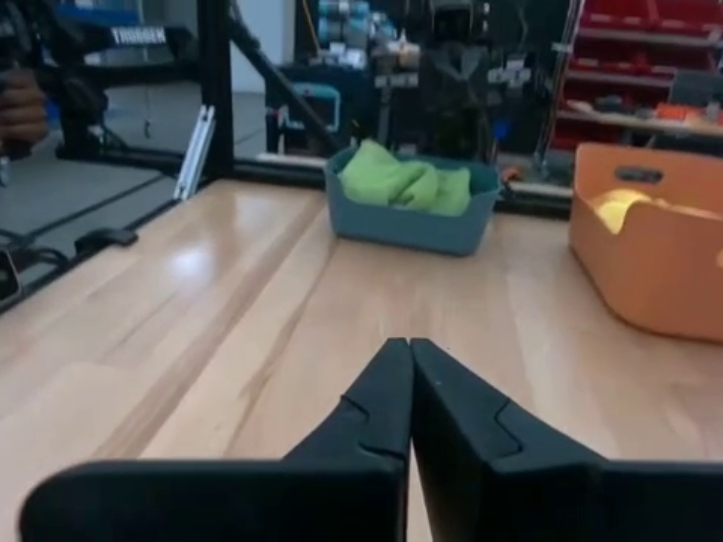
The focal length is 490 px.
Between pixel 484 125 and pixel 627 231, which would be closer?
pixel 627 231

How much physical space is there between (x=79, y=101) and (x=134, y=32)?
0.151 metres

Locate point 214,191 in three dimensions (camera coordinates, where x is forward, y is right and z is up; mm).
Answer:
(691, -207, 112)

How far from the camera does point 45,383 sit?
1.034 ft

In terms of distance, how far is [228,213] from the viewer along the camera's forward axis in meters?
0.623

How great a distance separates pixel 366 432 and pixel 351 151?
1.920ft

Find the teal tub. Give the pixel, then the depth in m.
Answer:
(407, 228), 0.549 m

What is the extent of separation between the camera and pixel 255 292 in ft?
1.465

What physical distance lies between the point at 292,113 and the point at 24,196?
2.682 metres

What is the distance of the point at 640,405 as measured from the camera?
0.345 m

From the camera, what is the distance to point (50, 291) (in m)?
0.421

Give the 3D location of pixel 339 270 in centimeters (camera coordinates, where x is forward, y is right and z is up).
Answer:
(50.1, -2.2, 0.1)

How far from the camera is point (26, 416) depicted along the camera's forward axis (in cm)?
28.7

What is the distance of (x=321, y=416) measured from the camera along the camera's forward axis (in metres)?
0.309

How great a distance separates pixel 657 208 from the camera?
38.4 centimetres

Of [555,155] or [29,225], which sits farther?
[555,155]

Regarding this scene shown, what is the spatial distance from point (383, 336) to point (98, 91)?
634 millimetres

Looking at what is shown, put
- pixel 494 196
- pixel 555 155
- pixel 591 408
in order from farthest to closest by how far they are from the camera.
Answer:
pixel 555 155 → pixel 494 196 → pixel 591 408
